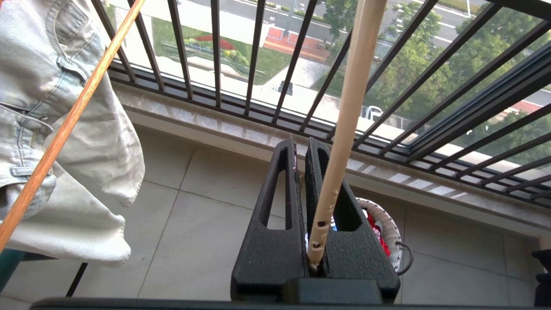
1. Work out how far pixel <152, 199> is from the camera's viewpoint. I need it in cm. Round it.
Looking through the camera, pixel <152, 199> is about 131 centimetres away.
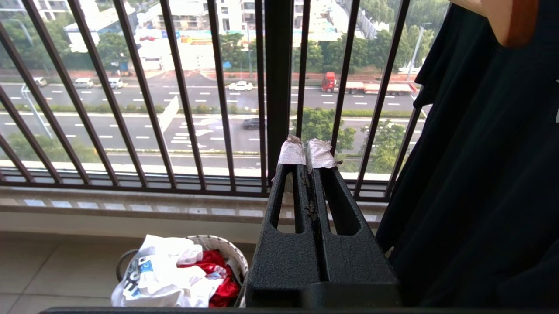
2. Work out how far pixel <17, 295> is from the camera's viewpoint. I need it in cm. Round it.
Looking through the camera, pixel <17, 295> is about 111 centimetres away.
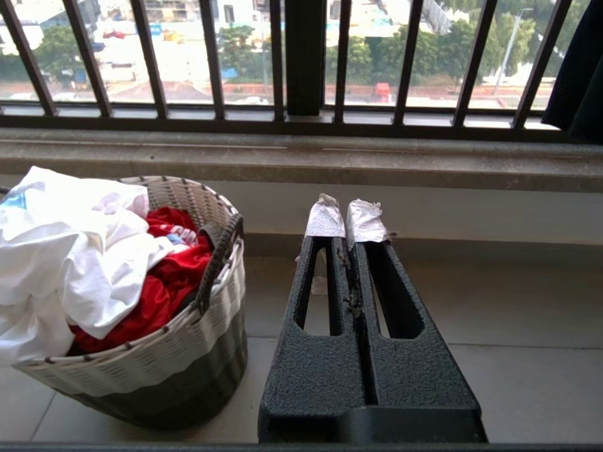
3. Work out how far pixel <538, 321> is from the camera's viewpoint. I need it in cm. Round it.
Looking through the camera, pixel <538, 321> is about 83 centimetres away.
